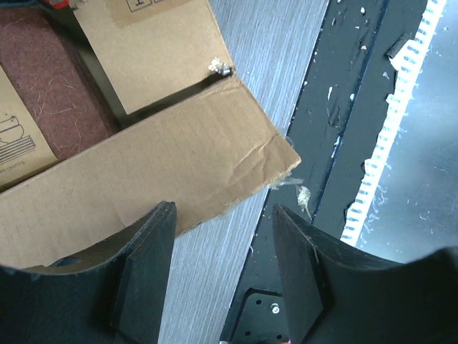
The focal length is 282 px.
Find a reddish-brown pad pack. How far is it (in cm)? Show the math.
Location: (42, 94)
Edge pixels: (18, 94), (80, 57)
Span in pixels = √((80 − 18)² + (94 − 57)²) = 72 px
Actual span ≈ 4.6 cm
Distance = focal length × actual span ÷ span in pixels = 282 × 4.6 ÷ 72 = 18.0 cm
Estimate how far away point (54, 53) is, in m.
0.182
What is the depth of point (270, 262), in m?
0.313
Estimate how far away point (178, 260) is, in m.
0.290
